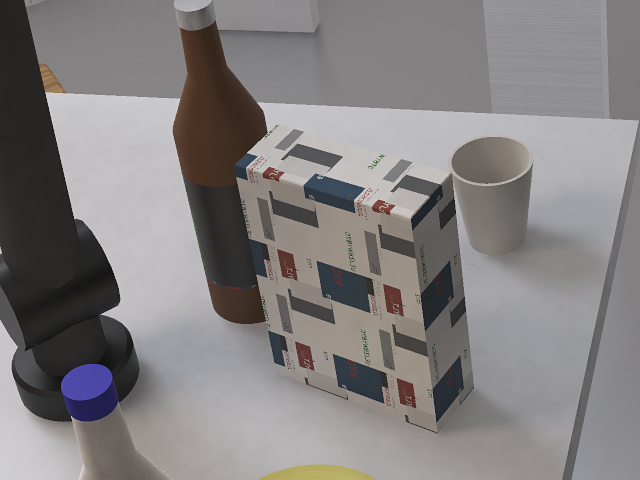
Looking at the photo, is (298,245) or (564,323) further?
(564,323)

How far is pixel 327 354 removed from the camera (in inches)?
51.64

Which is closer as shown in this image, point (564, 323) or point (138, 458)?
point (138, 458)

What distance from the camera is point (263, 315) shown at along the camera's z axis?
4.654ft

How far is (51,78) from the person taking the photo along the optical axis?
2.67m

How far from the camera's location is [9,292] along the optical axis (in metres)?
1.28

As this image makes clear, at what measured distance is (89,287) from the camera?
1302 millimetres

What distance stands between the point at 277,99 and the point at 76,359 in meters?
2.06

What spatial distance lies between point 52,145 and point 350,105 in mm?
2129

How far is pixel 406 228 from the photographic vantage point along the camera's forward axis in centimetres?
116.5

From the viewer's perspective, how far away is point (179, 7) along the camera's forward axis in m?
1.26

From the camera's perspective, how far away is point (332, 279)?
1249 mm

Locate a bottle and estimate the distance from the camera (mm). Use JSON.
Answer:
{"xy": [210, 158], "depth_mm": 1313}

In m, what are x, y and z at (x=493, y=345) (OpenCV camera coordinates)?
(0.144, 0.087, 1.362)

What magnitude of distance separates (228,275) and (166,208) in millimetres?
200

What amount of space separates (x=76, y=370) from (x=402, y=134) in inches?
28.24

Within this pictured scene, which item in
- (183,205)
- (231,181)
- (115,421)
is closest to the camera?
(115,421)

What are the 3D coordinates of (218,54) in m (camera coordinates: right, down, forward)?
(-0.079, -0.145, 1.285)
